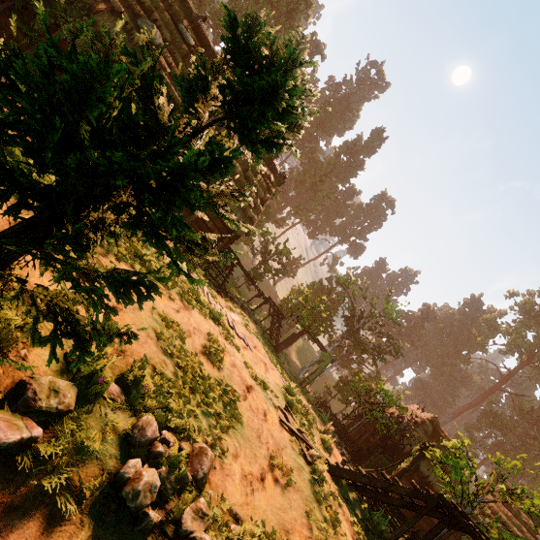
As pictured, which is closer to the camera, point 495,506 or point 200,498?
point 200,498

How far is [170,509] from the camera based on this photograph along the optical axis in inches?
136

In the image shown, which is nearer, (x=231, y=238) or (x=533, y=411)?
(x=231, y=238)

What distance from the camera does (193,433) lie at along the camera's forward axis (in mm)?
4830

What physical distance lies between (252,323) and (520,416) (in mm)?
55506

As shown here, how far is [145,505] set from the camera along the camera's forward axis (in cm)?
318

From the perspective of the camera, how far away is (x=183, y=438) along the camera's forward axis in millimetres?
4649

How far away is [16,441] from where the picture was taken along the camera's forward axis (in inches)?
105

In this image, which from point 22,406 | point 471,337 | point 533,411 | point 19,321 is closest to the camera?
point 22,406

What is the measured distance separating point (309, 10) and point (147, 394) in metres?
47.3

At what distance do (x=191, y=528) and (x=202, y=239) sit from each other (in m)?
3.43

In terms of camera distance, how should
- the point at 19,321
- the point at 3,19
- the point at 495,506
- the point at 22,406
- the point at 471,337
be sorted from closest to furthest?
the point at 22,406, the point at 19,321, the point at 3,19, the point at 495,506, the point at 471,337

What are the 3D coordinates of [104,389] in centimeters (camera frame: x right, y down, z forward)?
(-200, 145, 375)

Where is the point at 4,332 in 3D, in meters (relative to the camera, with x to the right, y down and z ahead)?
(-2.66, 0.63, 3.16)

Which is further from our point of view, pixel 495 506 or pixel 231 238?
pixel 495 506

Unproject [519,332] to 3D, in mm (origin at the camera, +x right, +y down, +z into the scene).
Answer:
(38680, 9715, 46859)

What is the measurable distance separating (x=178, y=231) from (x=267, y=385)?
9193 mm

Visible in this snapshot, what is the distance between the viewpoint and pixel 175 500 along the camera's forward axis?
3.50 meters

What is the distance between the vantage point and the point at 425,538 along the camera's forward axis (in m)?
8.02

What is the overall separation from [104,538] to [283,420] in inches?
248

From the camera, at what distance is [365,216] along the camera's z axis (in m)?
63.4

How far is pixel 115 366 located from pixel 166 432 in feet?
4.00

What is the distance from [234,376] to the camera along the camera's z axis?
812 cm
